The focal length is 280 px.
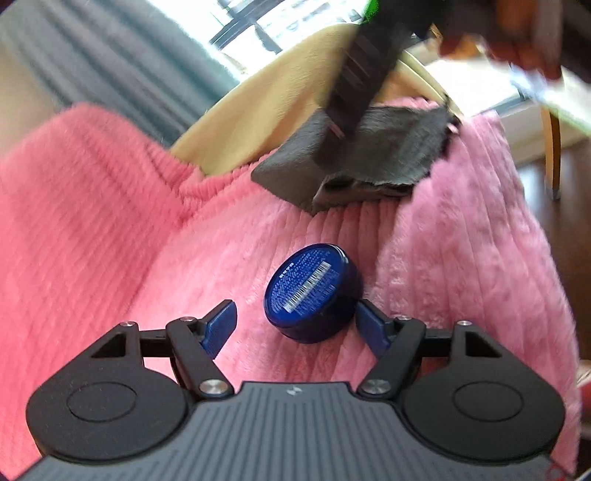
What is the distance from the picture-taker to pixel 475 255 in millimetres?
113

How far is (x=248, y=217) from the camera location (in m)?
0.354

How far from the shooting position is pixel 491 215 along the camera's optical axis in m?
0.119

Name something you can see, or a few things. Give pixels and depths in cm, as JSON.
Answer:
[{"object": "yellow blanket", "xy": [266, 107], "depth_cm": 44.2}, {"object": "pink blanket", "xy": [111, 241], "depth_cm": 42.1}, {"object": "small round blue tin", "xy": [313, 292], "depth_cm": 14.3}, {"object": "folded grey cloth", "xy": [384, 155], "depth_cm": 21.7}]

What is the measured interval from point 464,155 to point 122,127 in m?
0.641

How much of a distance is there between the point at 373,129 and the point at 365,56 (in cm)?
12.1

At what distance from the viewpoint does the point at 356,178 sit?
0.218m

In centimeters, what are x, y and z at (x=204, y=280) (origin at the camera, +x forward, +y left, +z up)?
(30.9, 10.4, -4.2)

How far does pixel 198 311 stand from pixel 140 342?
0.192 m

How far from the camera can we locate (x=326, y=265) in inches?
5.92

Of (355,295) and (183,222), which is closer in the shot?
(355,295)

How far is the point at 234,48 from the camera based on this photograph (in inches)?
56.14

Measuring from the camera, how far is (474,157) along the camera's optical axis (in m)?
0.147

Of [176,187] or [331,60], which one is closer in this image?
[331,60]

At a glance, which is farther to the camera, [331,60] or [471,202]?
[331,60]

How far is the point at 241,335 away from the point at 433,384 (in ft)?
0.549

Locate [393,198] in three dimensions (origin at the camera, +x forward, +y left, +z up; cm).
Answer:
(19.5, -7.5, 3.5)

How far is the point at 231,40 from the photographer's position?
4.563ft
